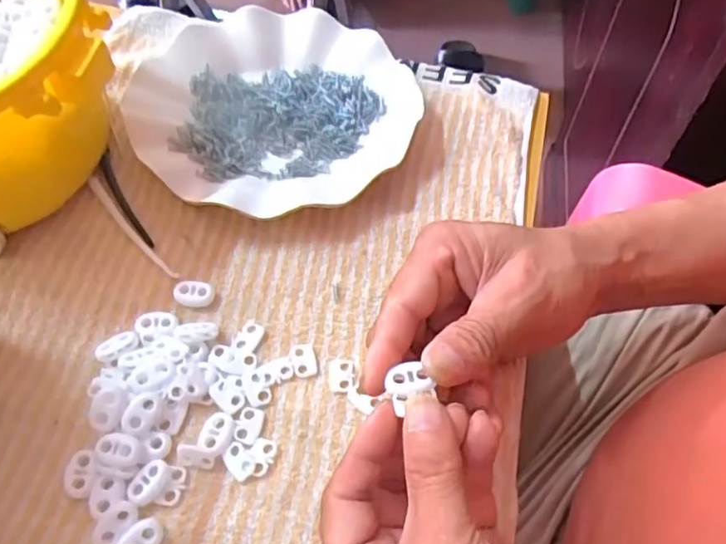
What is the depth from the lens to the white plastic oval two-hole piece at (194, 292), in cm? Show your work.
Opposite edges: (173, 294), (215, 294)
True size parallel to the image plane ≈ 2.4 cm
Apparent size = 215 - 173 = 42 px
Focal length ≈ 610 px
Depth = focal length · true size / apparent size = 610 · 2.4 / 42 = 34.9 cm
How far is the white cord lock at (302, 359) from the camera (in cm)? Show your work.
Opposite edges: (300, 345), (308, 378)
True size parallel to the image plane ≈ 1.9 cm
Apparent size = √((308 - 300)² + (378 - 345)²) = 34 px
Depth = focal length · true size / apparent size = 610 · 1.9 / 34 = 34.1 cm
